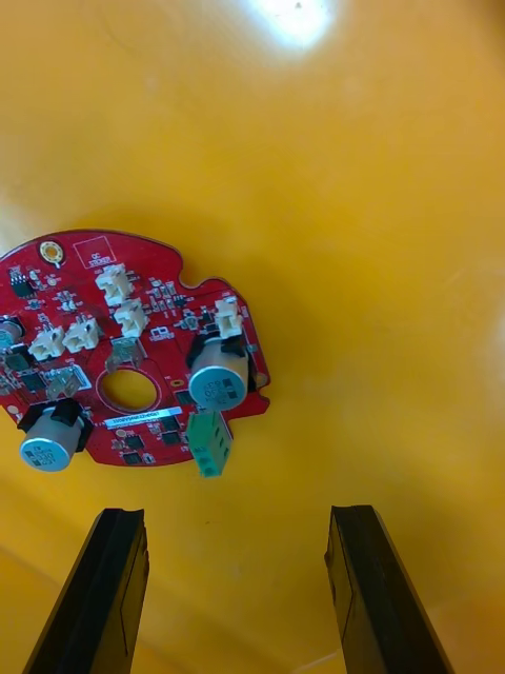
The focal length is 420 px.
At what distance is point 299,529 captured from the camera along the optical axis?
16.4 centimetres

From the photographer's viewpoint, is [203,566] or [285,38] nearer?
[285,38]

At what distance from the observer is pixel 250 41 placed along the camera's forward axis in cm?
9.9

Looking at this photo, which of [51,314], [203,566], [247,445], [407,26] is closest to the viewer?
[407,26]

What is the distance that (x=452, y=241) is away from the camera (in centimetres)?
11.5

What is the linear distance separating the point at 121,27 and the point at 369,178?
0.239 feet

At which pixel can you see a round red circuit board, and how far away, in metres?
[157,316], 0.117 metres

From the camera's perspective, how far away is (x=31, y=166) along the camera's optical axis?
0.381 feet

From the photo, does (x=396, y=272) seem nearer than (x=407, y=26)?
No

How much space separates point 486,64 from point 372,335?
2.92 inches

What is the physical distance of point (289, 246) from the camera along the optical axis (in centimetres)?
11.9

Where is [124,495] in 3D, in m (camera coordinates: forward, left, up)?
(0.165, 0.047, -0.068)

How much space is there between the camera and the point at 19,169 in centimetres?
11.7

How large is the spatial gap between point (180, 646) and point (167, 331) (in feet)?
0.585

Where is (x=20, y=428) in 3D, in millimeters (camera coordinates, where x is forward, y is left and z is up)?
(133, 72, -33)

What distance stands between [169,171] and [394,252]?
0.219 feet

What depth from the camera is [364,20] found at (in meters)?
0.096

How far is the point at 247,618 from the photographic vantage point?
190mm
